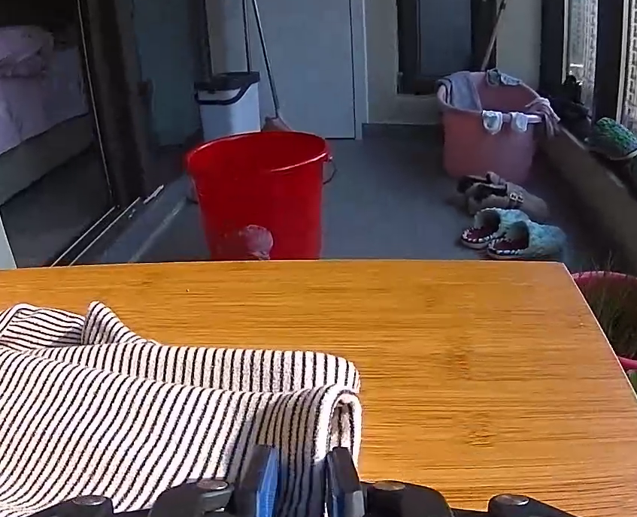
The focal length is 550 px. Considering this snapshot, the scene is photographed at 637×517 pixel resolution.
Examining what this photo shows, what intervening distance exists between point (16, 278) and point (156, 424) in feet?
0.828

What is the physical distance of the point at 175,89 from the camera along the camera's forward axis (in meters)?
2.279

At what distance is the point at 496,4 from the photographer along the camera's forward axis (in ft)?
7.282

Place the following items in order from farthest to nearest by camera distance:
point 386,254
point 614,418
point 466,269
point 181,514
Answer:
1. point 386,254
2. point 466,269
3. point 614,418
4. point 181,514

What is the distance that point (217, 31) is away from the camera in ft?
7.715

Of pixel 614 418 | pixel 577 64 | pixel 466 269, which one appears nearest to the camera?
pixel 614 418

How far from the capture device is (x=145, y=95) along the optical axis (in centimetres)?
189.0

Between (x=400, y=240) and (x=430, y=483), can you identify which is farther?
(x=400, y=240)

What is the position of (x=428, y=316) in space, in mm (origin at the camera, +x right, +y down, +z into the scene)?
(58, 30, 293)

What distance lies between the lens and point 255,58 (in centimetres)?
237.1

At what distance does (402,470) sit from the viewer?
0.202 meters

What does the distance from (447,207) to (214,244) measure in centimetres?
81.8

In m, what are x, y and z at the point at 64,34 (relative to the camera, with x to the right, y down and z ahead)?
(-1.035, -0.961, 2.044)

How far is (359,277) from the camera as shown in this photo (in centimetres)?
33.1

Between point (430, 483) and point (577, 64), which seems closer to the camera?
point (430, 483)

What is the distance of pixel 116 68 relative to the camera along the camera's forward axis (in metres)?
1.614

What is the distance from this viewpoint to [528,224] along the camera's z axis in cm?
144.6

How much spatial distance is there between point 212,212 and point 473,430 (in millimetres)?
1109

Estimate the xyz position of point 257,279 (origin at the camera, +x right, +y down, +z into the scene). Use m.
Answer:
(-0.036, 0.012, 0.336)

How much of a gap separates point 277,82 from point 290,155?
3.829 ft

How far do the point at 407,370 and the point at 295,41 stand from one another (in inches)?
91.41

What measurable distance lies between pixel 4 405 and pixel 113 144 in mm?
1687

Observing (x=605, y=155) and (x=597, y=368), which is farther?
(x=605, y=155)
